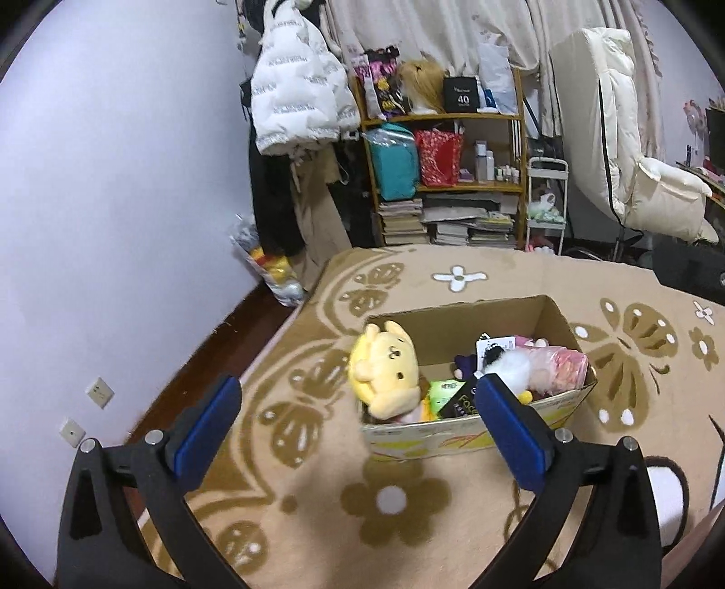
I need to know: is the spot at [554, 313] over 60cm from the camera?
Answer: nope
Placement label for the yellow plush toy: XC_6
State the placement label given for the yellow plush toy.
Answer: The yellow plush toy's placement label is XC_6.
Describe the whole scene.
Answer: An open cardboard box filled with plush toys and packaged items sits on a patterned fabric surface, with a gripper's two blue-padded fingers in front. Behind it are a cluttered shelf, hanging clothes including a white puffer jacket, and a cream padded chair. A plain pale wall runs along the left side.
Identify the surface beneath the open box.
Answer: A beige and brown flower-patterned blanket or cover
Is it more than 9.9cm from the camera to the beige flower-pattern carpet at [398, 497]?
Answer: yep
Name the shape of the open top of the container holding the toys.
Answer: Roughly rectangular
